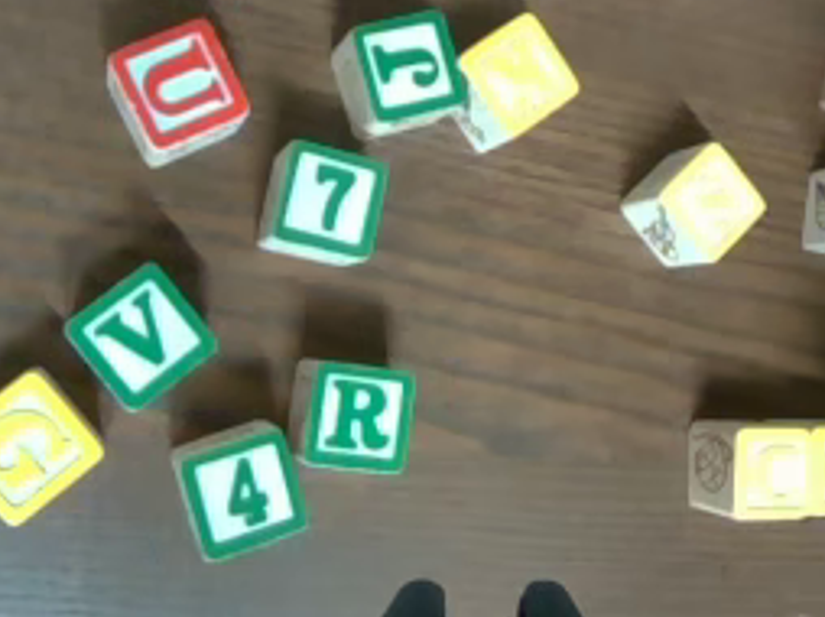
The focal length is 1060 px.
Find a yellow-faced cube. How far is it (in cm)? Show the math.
Pixel: (521, 82)
Edge pixels: (465, 110), (558, 51)
Span in the image = sqrt((558 - 465)^2 + (110 - 51)^2) = 110 px
True span ≈ 3.5 cm
Depth = focal length * true span / span in the image = 1060 * 3.5 / 110 = 33.7 cm
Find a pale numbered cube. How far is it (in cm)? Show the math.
Pixel: (696, 202)
Edge pixels: (652, 248), (735, 165)
Span in the image = sqrt((735 - 652)^2 + (248 - 165)^2) = 117 px
True span ≈ 3.9 cm
Depth = focal length * true span / span in the image = 1060 * 3.9 / 117 = 35.3 cm
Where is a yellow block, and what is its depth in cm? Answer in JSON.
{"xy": [24, 446], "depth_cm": 27.6}
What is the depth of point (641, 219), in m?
0.37
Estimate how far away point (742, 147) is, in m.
0.39
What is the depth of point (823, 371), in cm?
39.7
